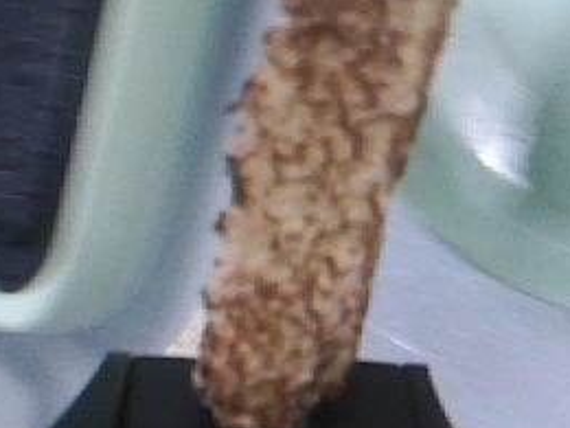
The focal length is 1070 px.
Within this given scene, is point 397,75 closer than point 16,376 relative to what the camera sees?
Yes

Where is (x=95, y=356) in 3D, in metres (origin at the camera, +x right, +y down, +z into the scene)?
(-0.064, 0.048, 0.362)

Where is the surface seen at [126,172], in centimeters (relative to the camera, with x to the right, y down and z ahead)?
(-4.2, -1.1, 28.0)

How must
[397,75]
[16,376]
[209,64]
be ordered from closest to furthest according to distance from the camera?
[397,75] < [209,64] < [16,376]

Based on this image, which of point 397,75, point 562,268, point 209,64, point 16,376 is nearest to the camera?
point 397,75

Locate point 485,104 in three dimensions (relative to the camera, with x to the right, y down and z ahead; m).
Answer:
(0.049, -0.027, 0.261)

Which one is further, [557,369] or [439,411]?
[557,369]

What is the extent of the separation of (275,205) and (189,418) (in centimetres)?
2.2

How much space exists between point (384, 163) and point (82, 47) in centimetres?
20.4

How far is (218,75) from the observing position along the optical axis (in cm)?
30.0

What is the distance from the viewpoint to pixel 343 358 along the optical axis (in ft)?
0.335

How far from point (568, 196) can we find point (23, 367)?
0.222m

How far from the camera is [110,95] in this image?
271 mm

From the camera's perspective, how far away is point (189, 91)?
288mm

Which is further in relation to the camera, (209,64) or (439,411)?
(209,64)

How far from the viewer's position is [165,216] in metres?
0.300

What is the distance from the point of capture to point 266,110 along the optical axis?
9.8 cm

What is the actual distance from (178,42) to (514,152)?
0.091 metres

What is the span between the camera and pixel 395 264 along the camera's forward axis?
0.282m

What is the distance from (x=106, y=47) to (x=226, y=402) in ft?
0.616

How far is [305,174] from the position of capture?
98 mm

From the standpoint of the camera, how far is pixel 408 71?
9.7 cm

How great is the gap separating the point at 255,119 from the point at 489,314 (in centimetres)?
17.5
